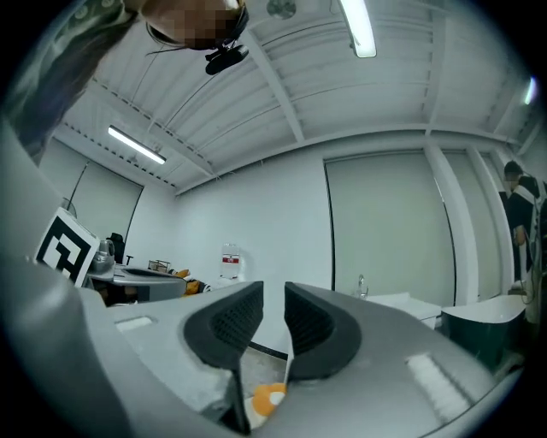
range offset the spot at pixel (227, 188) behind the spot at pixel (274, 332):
1.07 m
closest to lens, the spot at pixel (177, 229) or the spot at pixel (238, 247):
the spot at pixel (238, 247)
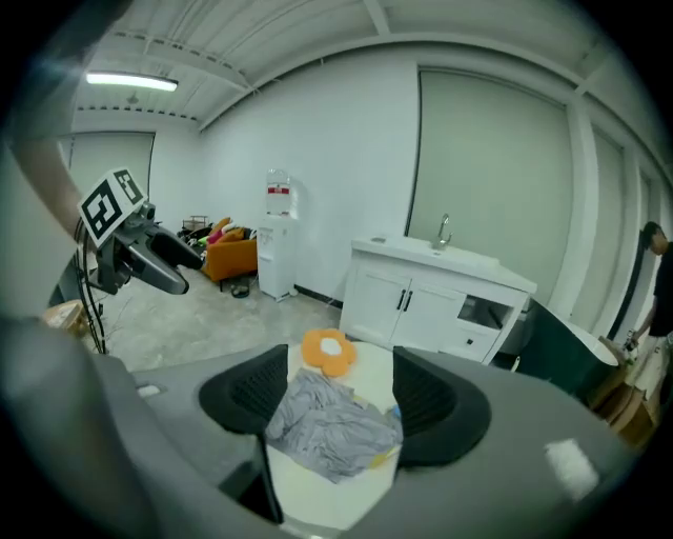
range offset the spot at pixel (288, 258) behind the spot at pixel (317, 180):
0.24 m
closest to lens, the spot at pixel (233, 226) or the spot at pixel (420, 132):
the spot at pixel (420, 132)
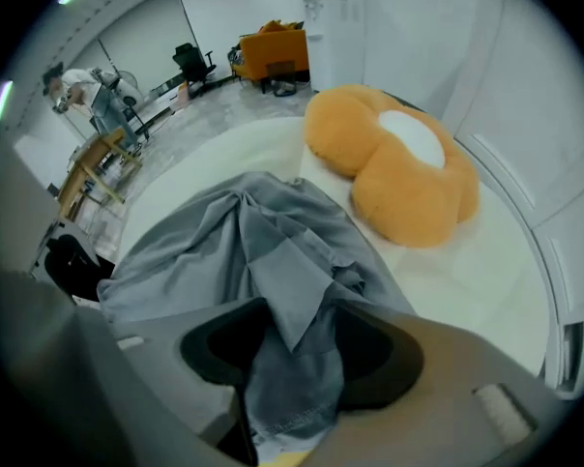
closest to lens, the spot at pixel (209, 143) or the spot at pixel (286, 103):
the spot at pixel (209, 143)
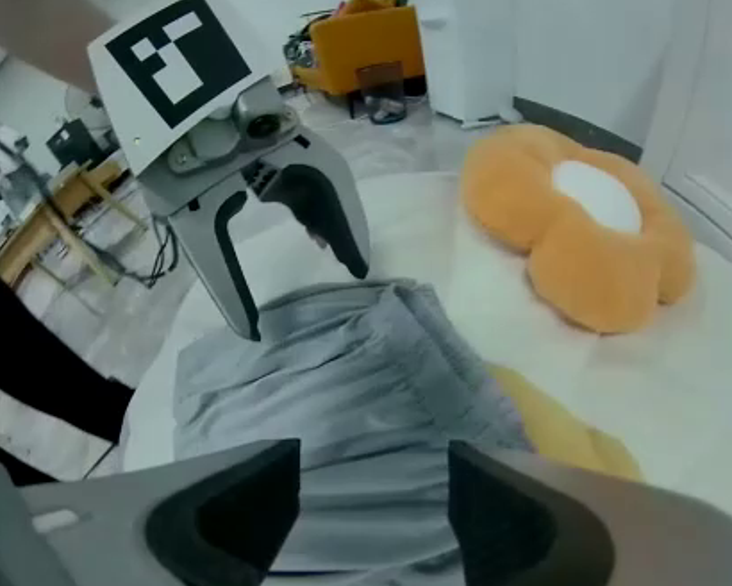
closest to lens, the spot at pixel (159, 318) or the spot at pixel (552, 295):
the spot at pixel (552, 295)
